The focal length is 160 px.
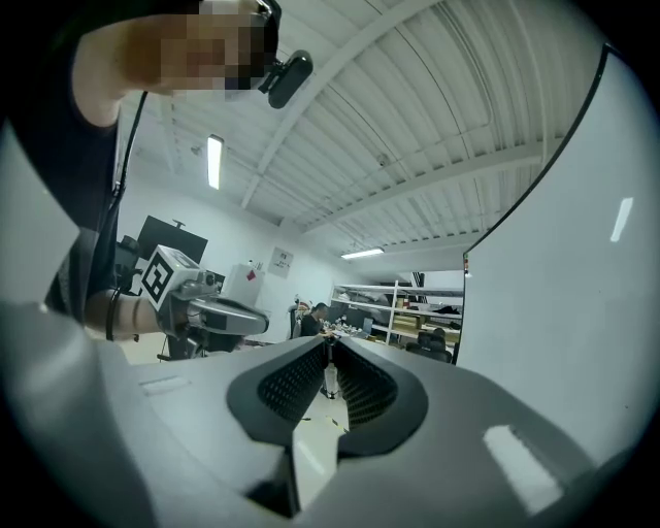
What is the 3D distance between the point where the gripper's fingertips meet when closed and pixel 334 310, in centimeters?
360.3

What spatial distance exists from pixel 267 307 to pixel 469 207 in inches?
153.91

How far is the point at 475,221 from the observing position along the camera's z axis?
1.90 meters

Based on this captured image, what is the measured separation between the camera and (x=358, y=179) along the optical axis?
1.97 metres

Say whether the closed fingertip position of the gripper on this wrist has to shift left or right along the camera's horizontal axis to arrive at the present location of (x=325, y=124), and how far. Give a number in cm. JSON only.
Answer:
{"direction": "left", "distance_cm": 6.9}

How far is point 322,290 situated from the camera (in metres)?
3.94

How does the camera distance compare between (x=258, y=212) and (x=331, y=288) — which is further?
(x=331, y=288)

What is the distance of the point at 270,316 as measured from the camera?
9.857 feet

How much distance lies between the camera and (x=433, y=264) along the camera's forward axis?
304.6cm

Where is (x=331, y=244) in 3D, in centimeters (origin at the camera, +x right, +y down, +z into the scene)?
(-3.2, -47.0, 426.5)

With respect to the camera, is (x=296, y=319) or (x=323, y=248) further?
(x=323, y=248)

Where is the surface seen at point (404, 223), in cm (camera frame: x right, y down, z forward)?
(128.5, -69.0, 258.6)

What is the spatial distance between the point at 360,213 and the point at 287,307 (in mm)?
2446

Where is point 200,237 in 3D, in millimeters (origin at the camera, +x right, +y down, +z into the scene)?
(-2229, -409, 2145)

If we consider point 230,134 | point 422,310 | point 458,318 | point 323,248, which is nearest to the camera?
point 230,134

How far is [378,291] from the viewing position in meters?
3.67

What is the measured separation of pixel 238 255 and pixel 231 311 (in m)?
3.22

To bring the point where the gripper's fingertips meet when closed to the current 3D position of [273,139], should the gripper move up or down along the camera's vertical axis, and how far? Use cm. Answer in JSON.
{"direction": "up", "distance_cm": 141.1}

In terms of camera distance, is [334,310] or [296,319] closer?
[296,319]

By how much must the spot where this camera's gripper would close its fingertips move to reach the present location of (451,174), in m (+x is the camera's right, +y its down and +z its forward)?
(1.253, -0.971, 1.168)

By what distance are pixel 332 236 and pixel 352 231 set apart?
0.59 m

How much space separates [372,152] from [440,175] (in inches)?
31.44

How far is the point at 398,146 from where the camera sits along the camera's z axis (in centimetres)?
134.5

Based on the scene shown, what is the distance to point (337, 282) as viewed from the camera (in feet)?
14.14

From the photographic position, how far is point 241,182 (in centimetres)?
238.9

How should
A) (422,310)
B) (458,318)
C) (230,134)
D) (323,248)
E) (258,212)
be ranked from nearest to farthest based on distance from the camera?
(230,134) < (458,318) < (422,310) < (258,212) < (323,248)

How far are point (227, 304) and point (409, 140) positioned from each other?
189.1cm
